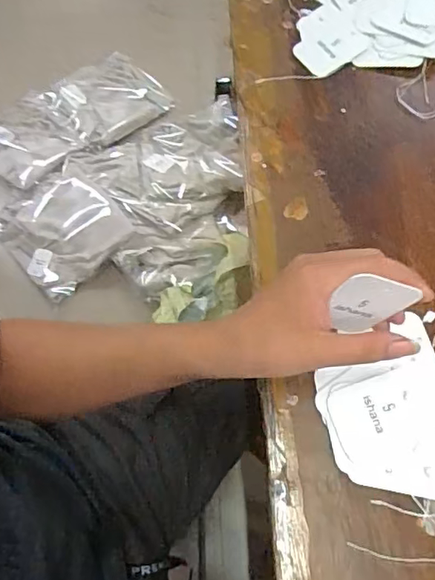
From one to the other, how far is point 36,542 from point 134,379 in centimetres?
13.3

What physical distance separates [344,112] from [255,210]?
141 millimetres

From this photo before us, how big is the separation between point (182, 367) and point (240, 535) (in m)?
0.806

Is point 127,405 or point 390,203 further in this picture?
point 127,405

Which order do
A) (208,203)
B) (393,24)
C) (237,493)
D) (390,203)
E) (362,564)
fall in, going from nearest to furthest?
(362,564) → (390,203) → (393,24) → (237,493) → (208,203)

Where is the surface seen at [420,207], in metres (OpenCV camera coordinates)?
(0.183, -0.074, 0.463)

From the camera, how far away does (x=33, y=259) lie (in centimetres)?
124.7

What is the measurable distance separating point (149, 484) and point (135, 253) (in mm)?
716

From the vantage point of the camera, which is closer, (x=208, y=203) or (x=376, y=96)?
(x=376, y=96)

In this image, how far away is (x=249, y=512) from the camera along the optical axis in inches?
41.38

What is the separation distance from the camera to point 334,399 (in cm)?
37.8

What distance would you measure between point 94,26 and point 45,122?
0.505m

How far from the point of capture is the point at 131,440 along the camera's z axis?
54.7cm

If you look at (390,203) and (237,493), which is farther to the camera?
(237,493)

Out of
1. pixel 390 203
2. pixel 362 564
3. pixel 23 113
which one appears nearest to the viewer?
pixel 362 564

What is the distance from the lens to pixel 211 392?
1.970 ft

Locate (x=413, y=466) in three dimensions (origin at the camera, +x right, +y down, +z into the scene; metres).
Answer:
(0.136, 0.123, 0.353)

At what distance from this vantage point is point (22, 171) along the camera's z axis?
4.377 feet

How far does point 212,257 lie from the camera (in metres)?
1.175

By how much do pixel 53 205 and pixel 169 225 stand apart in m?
0.303

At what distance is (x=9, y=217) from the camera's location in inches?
50.45

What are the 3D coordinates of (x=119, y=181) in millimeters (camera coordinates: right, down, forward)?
(-244, -269, 1288)

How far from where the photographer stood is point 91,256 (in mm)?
1223
